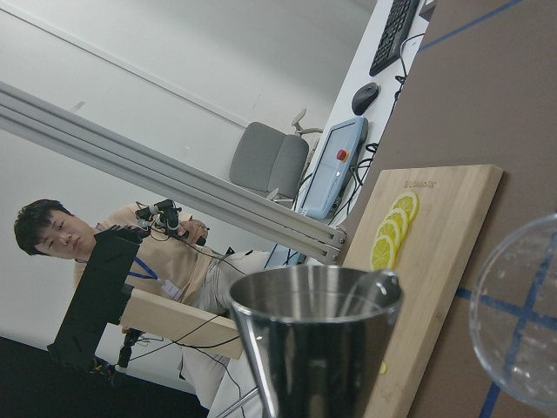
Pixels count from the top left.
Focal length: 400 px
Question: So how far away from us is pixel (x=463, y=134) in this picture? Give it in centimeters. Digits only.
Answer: 52.9

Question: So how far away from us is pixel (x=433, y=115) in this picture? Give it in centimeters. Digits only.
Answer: 61.2

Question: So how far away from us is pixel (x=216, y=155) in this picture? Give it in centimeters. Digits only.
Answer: 260.2

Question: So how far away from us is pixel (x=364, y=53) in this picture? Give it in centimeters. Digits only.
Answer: 137.5

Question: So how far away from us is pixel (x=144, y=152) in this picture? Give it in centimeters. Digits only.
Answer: 61.9

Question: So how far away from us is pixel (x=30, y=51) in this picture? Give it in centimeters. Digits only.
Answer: 227.7

